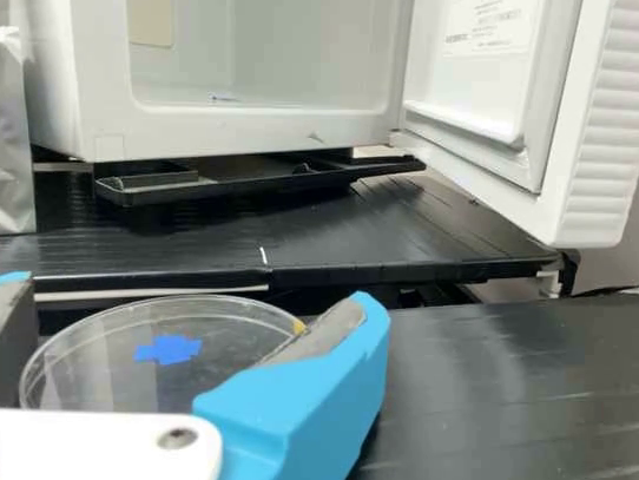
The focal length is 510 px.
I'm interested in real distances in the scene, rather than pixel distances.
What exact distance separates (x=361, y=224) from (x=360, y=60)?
0.237 m

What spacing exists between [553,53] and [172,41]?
20.16 inches

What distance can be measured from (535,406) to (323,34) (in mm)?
490

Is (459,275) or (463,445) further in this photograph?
(459,275)

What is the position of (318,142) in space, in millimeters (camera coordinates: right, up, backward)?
(0, 90, -471)

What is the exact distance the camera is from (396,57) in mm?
510

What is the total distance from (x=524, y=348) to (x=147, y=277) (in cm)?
18.9

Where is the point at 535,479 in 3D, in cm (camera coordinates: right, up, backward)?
(5.9, -6.5, -13.7)

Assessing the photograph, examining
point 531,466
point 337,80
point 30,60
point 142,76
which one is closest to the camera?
point 531,466

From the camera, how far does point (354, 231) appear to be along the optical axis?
360 mm

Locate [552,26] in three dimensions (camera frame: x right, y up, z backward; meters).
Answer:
(0.106, 0.097, -0.233)

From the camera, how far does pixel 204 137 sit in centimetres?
38.8

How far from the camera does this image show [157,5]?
0.610 meters

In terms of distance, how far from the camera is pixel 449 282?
1.025ft

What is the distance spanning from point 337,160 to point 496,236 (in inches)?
8.20

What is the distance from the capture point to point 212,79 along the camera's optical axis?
2.216 feet

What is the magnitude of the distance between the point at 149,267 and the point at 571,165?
0.217 metres

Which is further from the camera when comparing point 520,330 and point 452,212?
point 452,212

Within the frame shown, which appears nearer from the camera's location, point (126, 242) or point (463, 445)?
point (463, 445)

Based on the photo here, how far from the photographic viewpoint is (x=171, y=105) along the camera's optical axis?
0.373m

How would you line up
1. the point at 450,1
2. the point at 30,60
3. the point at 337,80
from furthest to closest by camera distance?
the point at 337,80, the point at 450,1, the point at 30,60

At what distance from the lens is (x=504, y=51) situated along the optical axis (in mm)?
297

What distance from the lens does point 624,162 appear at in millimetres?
224
